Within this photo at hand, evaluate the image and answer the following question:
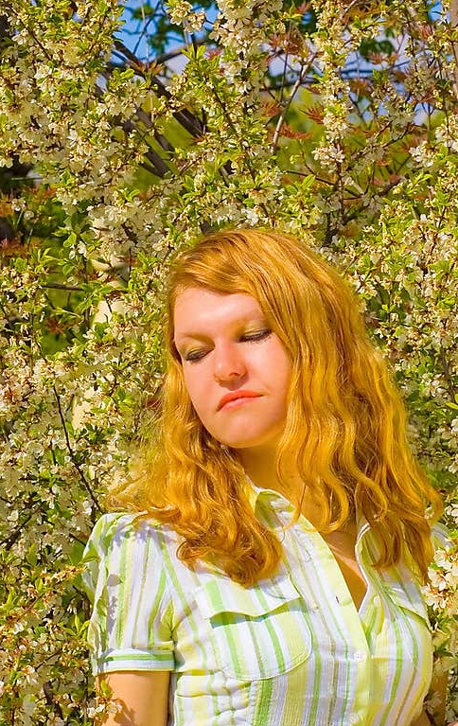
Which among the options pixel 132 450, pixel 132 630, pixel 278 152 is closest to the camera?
pixel 132 630

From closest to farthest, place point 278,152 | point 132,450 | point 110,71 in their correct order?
point 132,450
point 110,71
point 278,152

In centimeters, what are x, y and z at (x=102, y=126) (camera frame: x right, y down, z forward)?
(-26, -48, 259)

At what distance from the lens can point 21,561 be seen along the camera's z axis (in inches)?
86.5

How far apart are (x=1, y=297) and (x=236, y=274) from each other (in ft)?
1.94

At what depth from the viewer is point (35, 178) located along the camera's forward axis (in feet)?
13.6

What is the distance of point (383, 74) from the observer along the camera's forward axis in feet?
10.4

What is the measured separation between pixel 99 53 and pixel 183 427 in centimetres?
100

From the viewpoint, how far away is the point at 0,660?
1.97 m

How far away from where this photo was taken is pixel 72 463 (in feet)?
8.01

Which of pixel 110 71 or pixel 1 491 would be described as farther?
pixel 110 71

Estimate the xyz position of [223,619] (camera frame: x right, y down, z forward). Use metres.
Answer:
(-0.01, 0.37, 1.84)

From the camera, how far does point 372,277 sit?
8.46 ft

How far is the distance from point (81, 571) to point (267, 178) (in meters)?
0.94

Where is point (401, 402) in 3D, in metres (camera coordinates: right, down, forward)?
(0.30, 0.07, 2.24)

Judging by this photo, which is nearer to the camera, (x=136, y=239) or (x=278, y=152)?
(x=136, y=239)

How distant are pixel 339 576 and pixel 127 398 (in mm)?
660

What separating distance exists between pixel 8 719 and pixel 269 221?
1.13 metres

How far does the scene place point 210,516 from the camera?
1.94 meters

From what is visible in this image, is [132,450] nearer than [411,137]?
Yes

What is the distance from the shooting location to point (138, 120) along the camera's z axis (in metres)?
2.96

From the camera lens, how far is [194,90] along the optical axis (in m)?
2.67

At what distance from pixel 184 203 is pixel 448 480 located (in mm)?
791
